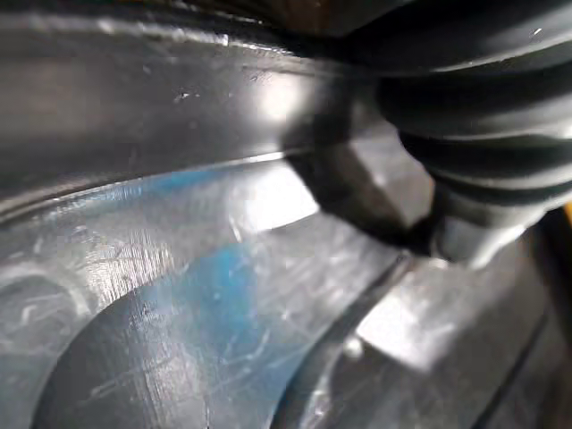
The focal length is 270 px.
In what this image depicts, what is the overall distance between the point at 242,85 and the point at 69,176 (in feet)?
0.18

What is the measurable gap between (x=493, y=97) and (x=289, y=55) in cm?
4.4

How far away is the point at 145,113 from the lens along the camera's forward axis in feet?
0.20

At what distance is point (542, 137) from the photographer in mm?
62

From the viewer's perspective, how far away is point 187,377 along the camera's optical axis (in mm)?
76

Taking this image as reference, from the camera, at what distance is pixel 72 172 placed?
0.237 feet

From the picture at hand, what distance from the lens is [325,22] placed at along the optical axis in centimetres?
6.2

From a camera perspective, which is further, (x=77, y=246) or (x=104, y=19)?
(x=77, y=246)

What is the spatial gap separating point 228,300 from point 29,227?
56mm

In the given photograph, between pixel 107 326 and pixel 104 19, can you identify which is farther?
pixel 107 326

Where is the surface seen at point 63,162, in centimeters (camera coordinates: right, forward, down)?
(-5.8, 6.7, -1.5)

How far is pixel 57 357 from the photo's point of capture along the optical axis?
0.07 m

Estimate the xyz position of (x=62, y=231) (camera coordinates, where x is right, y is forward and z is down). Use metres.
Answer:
(-0.064, 0.074, 0.003)

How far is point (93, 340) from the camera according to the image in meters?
0.07

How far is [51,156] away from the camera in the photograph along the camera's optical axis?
0.209 feet

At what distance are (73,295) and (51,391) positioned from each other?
0.02 m

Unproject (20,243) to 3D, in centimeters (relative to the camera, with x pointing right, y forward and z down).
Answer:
(-7.1, 6.9, 0.6)

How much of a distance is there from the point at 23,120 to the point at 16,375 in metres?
0.06

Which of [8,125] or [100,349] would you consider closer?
[8,125]

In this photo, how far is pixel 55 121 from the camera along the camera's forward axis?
0.06 m
